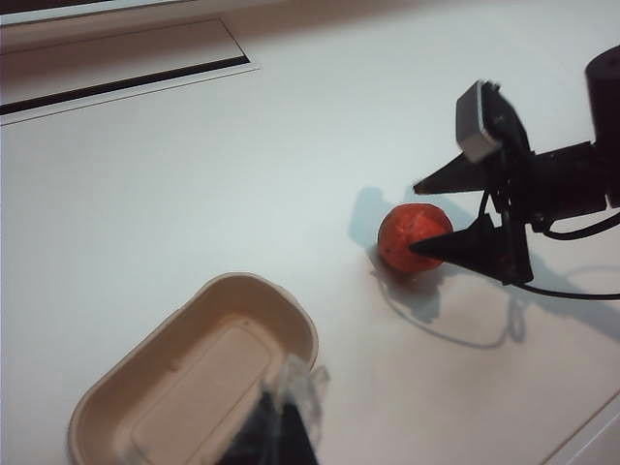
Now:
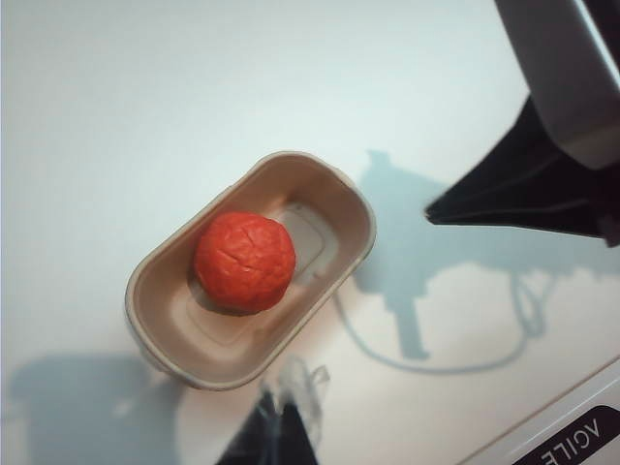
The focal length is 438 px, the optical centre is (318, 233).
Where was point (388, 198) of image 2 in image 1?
[330, 307]
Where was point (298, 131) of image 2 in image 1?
[244, 249]
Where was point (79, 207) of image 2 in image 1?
[26, 336]
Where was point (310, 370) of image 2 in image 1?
out of view
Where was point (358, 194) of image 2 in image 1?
[299, 308]
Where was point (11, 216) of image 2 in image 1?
out of view
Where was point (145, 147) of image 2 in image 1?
[95, 272]
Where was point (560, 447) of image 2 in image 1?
out of view
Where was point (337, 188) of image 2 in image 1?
[280, 304]
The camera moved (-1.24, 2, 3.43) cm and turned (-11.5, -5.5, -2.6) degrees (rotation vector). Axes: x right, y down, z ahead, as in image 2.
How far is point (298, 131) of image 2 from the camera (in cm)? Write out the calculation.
Same point in image 1: (244, 249)
Lens distortion: small
Without the rotation = (244, 249) rotated by (11.5, 5.5, 2.6) degrees = (287, 158)
Parallax in y = 158 - 131 = 27 px
Pixels from centre = 158 - 233 = -75 px
Depth = (focal length * move down - pixels from centre * move ahead) / parallax = (438 * 2 - (-75) * 3.43) / 27 = (876 - (-257.25)) / 27 = 1133.25 / 27 = 42.0 cm
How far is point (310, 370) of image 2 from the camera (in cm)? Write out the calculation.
Same point in image 1: out of view, so can't triangulate
Estimated depth ~ 34.6 cm
